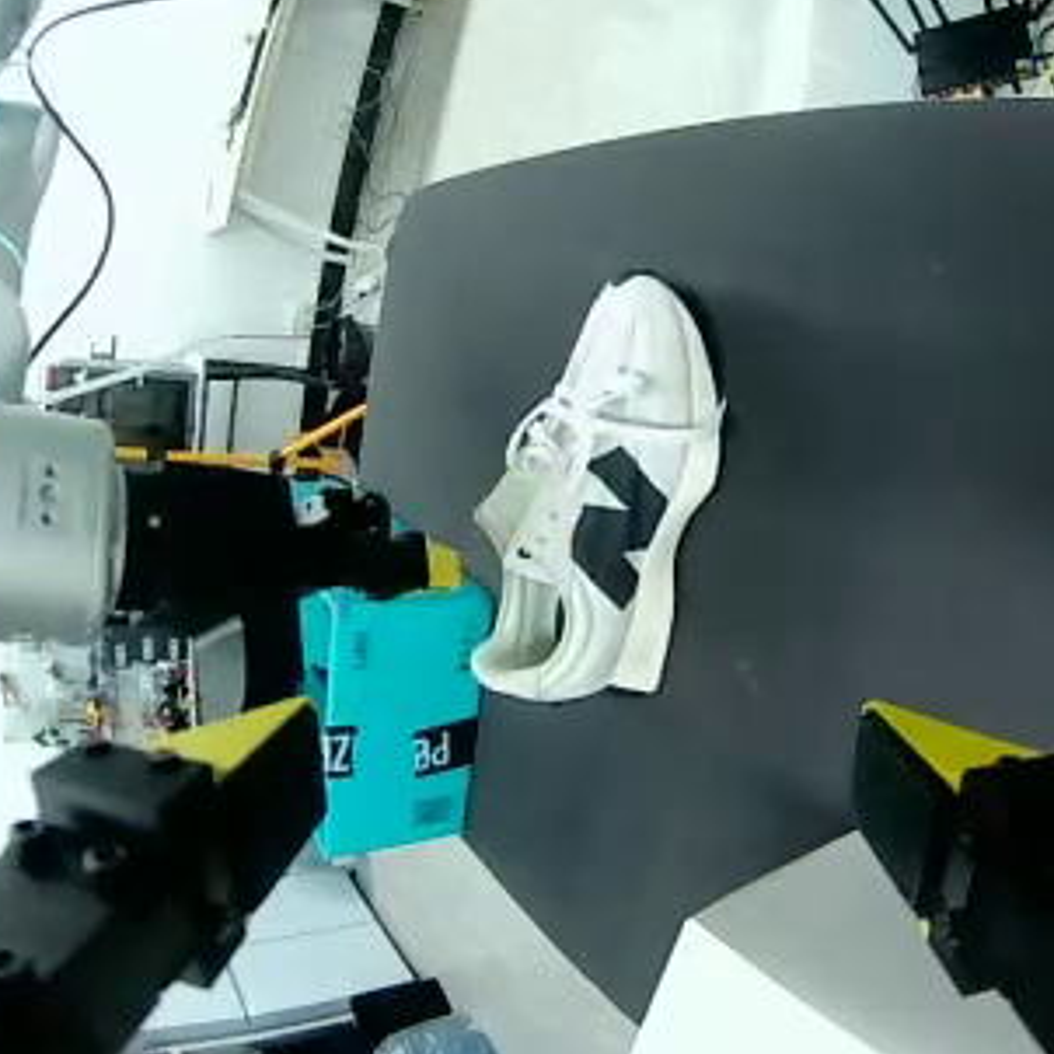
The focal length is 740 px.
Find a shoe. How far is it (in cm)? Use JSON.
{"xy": [612, 458], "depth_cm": 46.1}
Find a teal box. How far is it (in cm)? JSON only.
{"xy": [389, 664], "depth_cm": 61.2}
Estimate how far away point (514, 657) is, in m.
0.48
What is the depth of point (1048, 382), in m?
0.30
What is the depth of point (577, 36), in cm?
197.1
